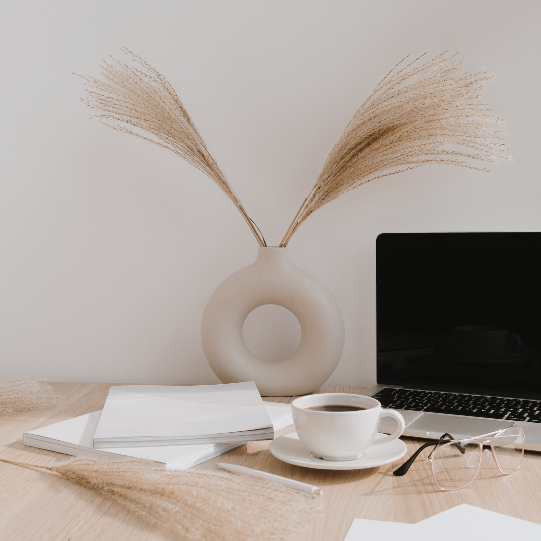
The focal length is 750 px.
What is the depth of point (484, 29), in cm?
115.2
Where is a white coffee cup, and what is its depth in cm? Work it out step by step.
Location: (340, 425)
Edges: (293, 422), (404, 427)
Apparent span = √((404 - 293)² + (427 - 422)²) = 111 px
Physical span ≈ 11.4 cm
Depth = focal length · physical span / apparent span = 750 · 11.4 / 111 = 77.0 cm
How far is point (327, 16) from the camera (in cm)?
120.7
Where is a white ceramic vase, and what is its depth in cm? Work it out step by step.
Location: (286, 295)
Edges: (221, 283), (332, 372)
Apparent span = √((332 - 221)² + (372 - 283)²) = 142 px
Physical span ≈ 20.9 cm
Depth = focal length · physical span / apparent span = 750 · 20.9 / 142 = 110.4 cm
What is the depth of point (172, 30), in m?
1.252
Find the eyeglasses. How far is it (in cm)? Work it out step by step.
Location: (469, 457)
Edges: (393, 474), (523, 445)
Apparent span = √((523 - 393)² + (474 - 445)²) = 133 px
Physical span ≈ 14.0 cm
Depth = focal length · physical span / apparent span = 750 · 14.0 / 133 = 78.9 cm
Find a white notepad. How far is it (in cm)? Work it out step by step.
Location: (161, 456)
Edges: (25, 443), (291, 424)
Apparent span = √((291 - 25)² + (443 - 424)²) = 267 px
Physical span ≈ 30.0 cm
Depth = focal length · physical span / apparent span = 750 · 30.0 / 267 = 84.3 cm
